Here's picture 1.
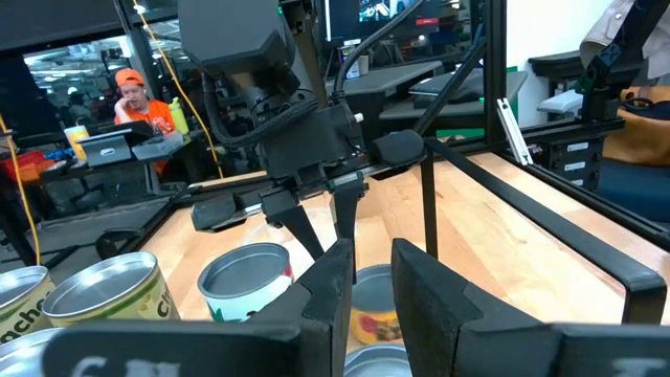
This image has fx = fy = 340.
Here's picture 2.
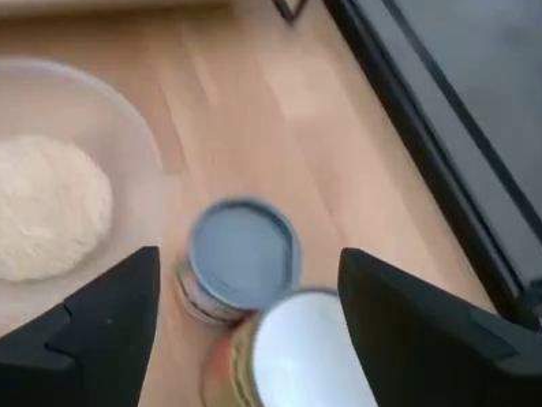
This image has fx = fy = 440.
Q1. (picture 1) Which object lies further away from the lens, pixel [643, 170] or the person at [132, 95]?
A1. person at [132, 95]

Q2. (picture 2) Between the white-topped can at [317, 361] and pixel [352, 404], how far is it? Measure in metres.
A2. 0.02

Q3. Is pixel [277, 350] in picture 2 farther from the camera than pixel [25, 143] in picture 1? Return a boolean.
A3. False

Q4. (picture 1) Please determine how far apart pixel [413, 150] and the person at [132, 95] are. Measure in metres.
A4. 2.89

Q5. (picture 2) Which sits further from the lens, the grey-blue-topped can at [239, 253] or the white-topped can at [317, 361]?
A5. grey-blue-topped can

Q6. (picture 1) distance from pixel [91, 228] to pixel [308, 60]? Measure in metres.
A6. 3.79

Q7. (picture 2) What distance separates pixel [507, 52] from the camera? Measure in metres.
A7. 2.05

